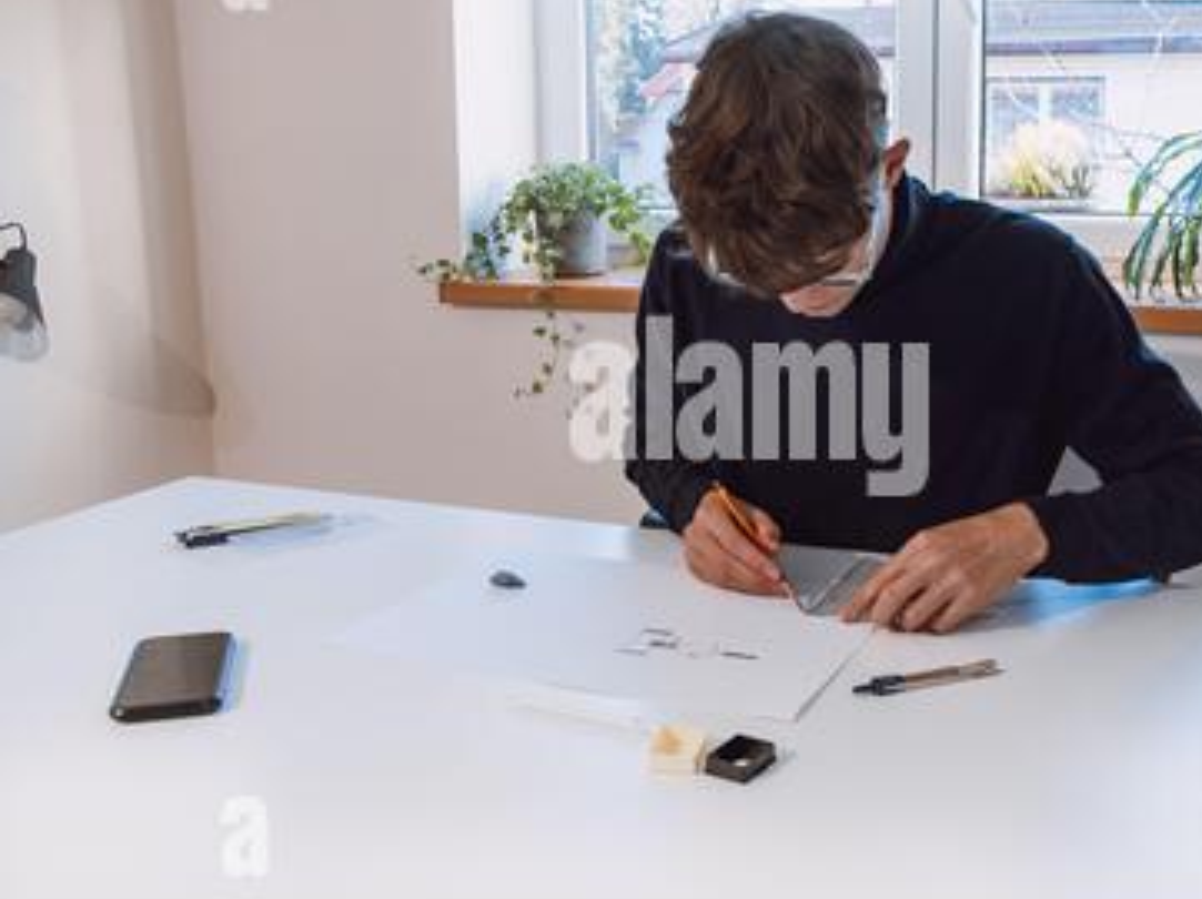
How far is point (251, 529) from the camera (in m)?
1.393
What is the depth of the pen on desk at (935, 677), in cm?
102.1
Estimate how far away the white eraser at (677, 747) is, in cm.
87.5
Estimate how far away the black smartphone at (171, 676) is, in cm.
100.8
